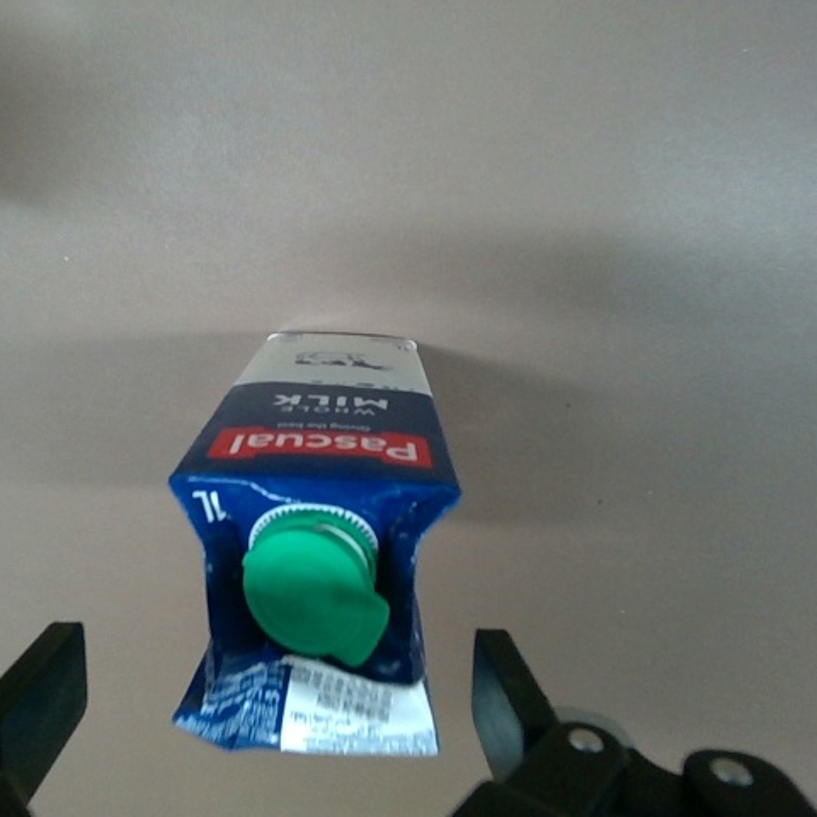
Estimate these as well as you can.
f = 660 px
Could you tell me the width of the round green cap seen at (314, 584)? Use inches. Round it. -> about 1 inch
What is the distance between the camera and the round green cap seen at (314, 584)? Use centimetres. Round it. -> about 15 centimetres
